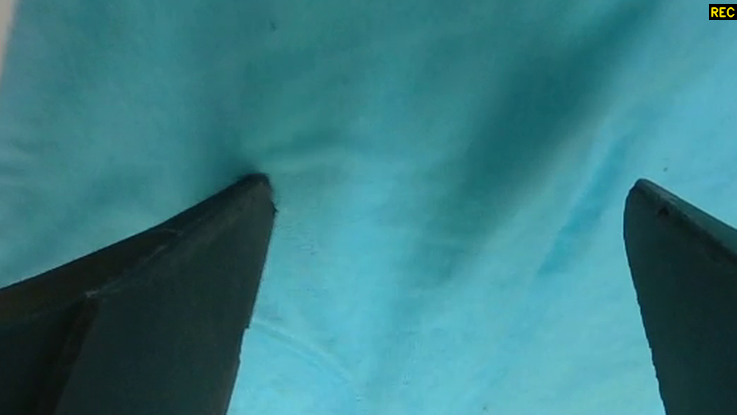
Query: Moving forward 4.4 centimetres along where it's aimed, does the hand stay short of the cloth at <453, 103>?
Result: Nope
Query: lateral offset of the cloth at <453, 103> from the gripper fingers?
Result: Right by 0.3 centimetres
